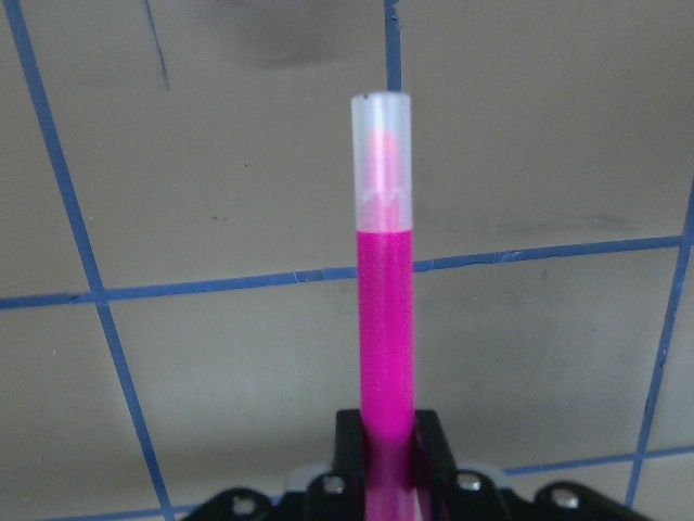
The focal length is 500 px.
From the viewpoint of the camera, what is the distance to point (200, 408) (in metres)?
0.449

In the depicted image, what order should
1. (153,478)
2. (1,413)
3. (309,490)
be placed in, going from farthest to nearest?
1. (153,478)
2. (1,413)
3. (309,490)

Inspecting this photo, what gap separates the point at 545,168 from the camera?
38.2 centimetres

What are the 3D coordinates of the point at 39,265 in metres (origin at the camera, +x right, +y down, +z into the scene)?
(-0.236, 0.004, 0.383)

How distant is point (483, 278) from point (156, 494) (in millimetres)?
370

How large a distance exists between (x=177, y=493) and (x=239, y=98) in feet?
1.234

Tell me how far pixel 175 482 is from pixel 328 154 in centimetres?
34.6

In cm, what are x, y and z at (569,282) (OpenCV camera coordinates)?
(18.5, 1.9, 42.4)

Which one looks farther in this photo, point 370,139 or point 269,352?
point 269,352

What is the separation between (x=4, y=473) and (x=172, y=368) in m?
0.201

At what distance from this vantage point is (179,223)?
37.8cm

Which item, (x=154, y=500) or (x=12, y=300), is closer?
(x=12, y=300)

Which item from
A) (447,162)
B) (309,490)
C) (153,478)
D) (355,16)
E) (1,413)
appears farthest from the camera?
(153,478)

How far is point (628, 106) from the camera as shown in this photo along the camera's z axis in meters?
0.367

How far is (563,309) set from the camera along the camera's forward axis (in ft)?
1.425

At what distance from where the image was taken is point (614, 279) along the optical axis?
1.397 ft

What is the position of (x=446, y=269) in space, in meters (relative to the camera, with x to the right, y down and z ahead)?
(0.079, 0.007, 0.410)

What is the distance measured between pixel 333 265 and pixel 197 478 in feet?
0.838

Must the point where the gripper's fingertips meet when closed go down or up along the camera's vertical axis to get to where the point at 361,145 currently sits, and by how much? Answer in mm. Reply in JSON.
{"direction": "up", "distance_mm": 88}

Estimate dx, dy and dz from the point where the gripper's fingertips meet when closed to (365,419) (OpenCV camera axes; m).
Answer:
(-0.007, -0.013, -0.017)

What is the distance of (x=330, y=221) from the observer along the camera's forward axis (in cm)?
38.6

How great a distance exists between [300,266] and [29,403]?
0.876 feet

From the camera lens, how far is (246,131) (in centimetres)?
35.5

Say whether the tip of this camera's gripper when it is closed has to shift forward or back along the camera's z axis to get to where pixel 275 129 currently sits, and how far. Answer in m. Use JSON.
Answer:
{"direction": "forward", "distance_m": 0.195}

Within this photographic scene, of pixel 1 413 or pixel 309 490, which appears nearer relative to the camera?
pixel 309 490

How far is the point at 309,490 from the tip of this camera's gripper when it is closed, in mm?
53

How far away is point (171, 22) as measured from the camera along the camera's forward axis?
1.062 ft
